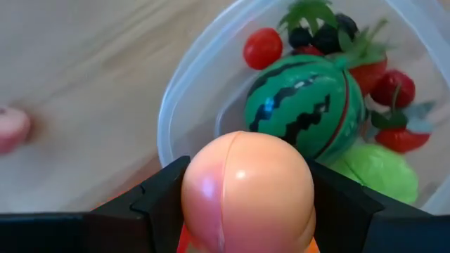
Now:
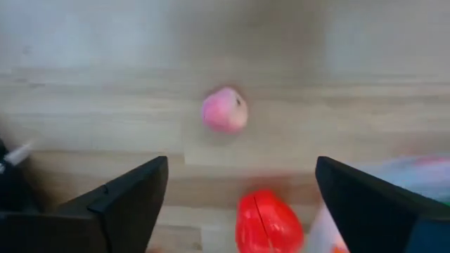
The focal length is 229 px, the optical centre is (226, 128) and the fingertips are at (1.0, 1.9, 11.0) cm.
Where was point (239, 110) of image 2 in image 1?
[1, 118]
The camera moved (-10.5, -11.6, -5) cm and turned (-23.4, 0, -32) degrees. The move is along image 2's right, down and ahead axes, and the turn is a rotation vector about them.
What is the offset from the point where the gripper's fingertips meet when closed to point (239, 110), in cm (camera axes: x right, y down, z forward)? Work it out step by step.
Match in image 1: (1, 118)
Lens distortion: small
Corrected for the turn = (1, 118) rotated by (23.4, 0, 32) degrees = (24, -136)
Shift in y = -136 - 110 = -246 px
Pixels from centre = -136 - 128 = -264 px
Depth = (focal length * move down - pixels from centre * move ahead) / shift = (229 * (-11.6) - (-264) * (-5)) / (-246) = (-2656.4 - 1320) / (-246) = -3976.4 / (-246) = 16.2 cm
Right of the camera = (x - centre x) * depth / focal length = (239 - 226) * 16.2 / 229 = 0.9 cm
Down from the camera = (y - centre y) * depth / focal length = (110 - 128) * 16.2 / 229 = -1.3 cm
From the fingertips = (right, down, depth) - fingertips = (0.9, -1.3, 16.2) - (1.0, 1.9, 11.0) = (-0.1, -3.2, 5.2) cm
Between the fingers? no
